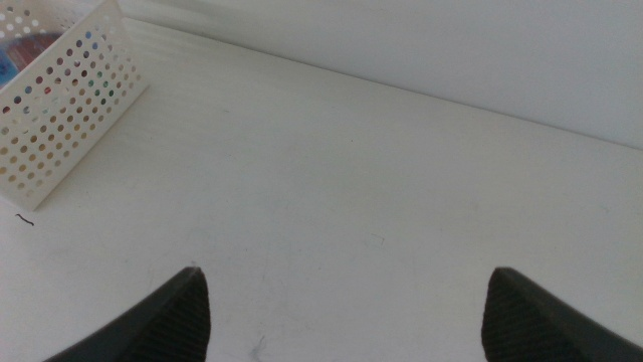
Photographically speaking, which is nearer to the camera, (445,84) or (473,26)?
(473,26)

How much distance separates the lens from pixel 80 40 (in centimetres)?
51.3

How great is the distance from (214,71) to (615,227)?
52.9 cm

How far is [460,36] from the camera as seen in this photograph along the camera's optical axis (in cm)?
50.6

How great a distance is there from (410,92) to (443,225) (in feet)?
0.662

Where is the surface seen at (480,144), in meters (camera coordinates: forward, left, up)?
(0.535, -0.195, 0.046)

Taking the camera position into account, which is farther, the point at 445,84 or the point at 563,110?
the point at 445,84

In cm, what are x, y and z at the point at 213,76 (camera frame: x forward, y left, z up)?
(64.7, 14.5, 15.1)

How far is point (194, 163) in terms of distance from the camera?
1.836 feet

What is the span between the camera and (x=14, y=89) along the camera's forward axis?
17.82 inches

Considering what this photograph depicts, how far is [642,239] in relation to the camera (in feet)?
1.475

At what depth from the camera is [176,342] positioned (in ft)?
0.318

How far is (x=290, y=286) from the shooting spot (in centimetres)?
45.6

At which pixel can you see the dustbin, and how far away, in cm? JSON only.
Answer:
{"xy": [60, 116], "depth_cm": 52.3}

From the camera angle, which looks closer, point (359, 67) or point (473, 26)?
point (473, 26)

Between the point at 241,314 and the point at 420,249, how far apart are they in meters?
0.191

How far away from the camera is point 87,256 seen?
0.497 metres

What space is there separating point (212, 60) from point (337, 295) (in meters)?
0.403
